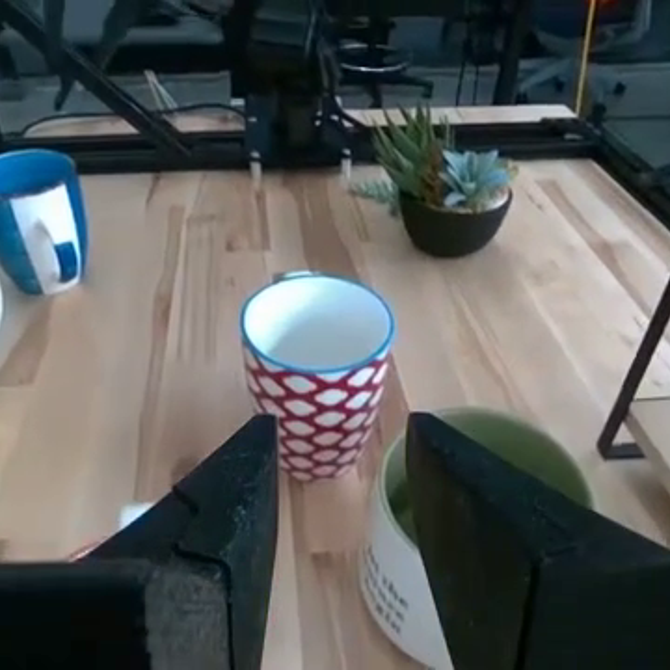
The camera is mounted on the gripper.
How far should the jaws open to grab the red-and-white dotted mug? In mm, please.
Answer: I'd put it at 72 millimeters.
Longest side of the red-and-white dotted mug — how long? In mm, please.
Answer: My estimate is 124 millimeters.
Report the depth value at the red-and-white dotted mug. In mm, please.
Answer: That's 299 millimeters.
